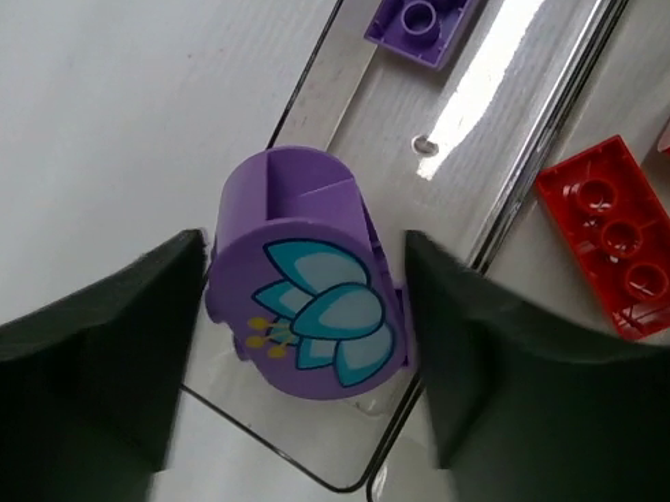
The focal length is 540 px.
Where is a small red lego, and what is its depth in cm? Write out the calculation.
Position in the image: (650, 285)
Edges: (581, 266), (668, 217)
Size in the image = √((668 − 581)² + (266 − 217)²) = 100 px
True size ≈ 3.1 cm
Distance from the camera = focal length × true size ÷ size in the image = 540 × 3.1 ÷ 100 = 16.7 cm
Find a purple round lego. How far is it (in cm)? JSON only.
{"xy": [306, 298], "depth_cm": 11.7}
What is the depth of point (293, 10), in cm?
24.2
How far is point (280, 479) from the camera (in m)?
0.234
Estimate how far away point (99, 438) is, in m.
0.078
